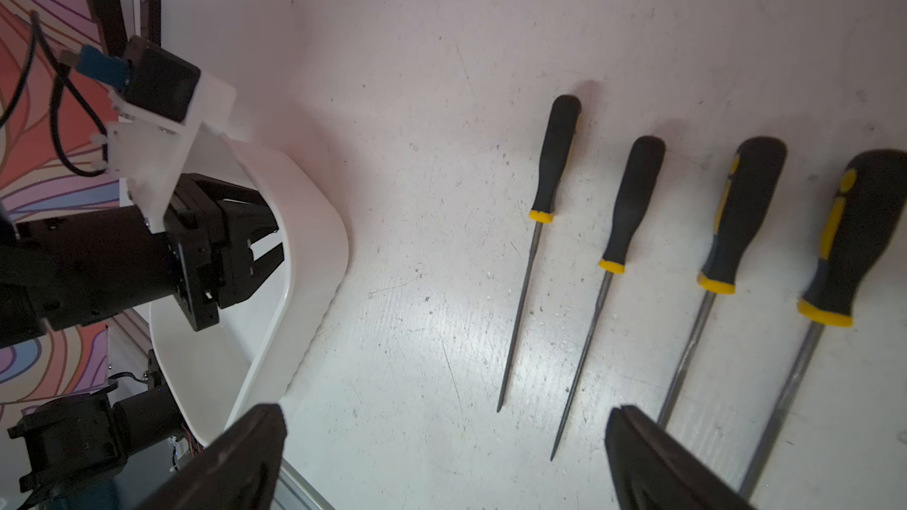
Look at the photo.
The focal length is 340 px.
to point at the black-and-yellow handle near (763, 152) how must the gripper move in left right and up down
(A) 122 millimeters to the right and 55 millimeters down
(B) 122 millimeters to the left and 55 millimeters up
(C) 122 millimeters to the left and 55 millimeters down
(D) 122 millimeters to the right and 55 millimeters up
Answer: (D)
Tell me the along-axis distance from the gripper's tips to the black-and-yellow handle near (763, 152).
(A) 71 millimeters
(B) 151 millimeters
(C) 220 millimeters
(D) 103 millimeters
Answer: (A)
